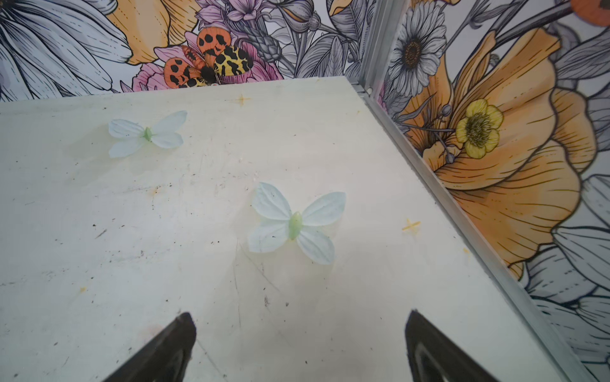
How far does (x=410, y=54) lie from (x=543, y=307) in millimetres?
355

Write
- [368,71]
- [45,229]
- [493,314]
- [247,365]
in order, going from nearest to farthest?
[247,365] → [493,314] → [45,229] → [368,71]

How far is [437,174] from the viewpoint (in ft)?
1.077

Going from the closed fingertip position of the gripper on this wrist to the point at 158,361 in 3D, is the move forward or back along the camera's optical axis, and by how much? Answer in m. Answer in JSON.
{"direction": "back", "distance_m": 0.025}

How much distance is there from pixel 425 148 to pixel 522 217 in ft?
0.494

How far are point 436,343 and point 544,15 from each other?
0.950 ft

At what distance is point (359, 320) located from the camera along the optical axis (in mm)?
174

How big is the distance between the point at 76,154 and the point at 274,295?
29.7cm

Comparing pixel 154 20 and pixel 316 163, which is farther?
pixel 154 20

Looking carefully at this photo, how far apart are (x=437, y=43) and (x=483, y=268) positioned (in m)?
0.279

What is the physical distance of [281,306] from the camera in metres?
0.177

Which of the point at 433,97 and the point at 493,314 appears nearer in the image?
the point at 493,314

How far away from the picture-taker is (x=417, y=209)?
0.781 feet

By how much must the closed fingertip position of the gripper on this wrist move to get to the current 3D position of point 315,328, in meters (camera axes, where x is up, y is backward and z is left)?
(-0.044, -0.075, -0.014)

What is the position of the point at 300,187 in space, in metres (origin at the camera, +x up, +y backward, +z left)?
(0.014, -0.249, -0.001)

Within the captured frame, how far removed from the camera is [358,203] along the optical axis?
0.239m

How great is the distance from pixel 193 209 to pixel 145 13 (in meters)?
0.288

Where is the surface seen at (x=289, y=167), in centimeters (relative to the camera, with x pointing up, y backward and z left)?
(3.8, -26.6, 1.2)

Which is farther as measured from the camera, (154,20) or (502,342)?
(154,20)

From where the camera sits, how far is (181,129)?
30.0cm

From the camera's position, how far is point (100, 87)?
0.355m

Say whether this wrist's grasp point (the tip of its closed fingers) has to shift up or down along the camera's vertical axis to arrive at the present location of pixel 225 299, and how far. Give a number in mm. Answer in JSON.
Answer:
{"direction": "down", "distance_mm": 27}

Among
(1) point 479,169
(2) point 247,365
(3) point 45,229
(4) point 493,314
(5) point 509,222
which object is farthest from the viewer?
(1) point 479,169

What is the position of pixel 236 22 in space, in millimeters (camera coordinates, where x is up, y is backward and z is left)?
(259, -334, 98)

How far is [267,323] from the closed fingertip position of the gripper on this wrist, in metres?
0.089

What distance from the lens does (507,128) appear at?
23.2 cm

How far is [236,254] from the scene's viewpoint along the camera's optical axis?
0.658ft
